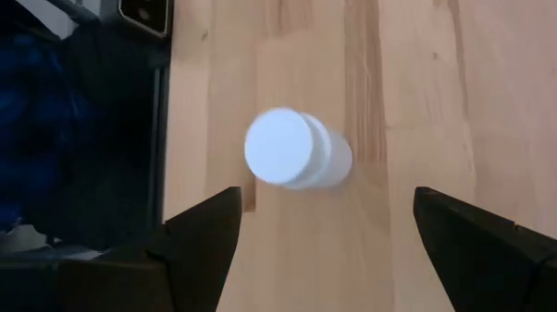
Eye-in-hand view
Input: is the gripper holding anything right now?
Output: No, nothing's between the fingers.
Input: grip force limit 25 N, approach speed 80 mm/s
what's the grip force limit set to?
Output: The grip force limit is 25 N.
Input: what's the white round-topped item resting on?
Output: It's standing on a light wooden surface.
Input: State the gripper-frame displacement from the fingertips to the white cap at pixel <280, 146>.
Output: left by 1.7 cm / up by 0.8 cm / forward by 3.2 cm
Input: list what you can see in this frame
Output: A white cylindrical item with a round top, a light wood surface, two black gripper fingers, a dark device partly in view at the top, and dark fabric on the left.
